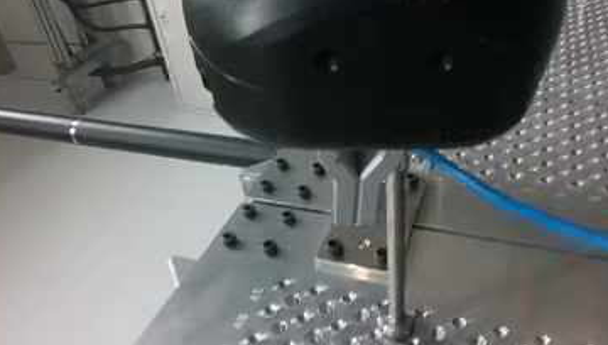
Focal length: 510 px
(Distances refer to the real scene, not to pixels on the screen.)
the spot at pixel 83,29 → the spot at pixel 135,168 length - 0.7 m.
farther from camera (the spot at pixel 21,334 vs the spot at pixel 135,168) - The spot at pixel 135,168.
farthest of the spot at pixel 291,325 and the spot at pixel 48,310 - The spot at pixel 48,310.
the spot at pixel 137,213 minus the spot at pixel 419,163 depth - 1.2 m.
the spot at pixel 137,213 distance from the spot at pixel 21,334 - 0.4 m.
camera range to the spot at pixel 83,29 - 2.1 m.
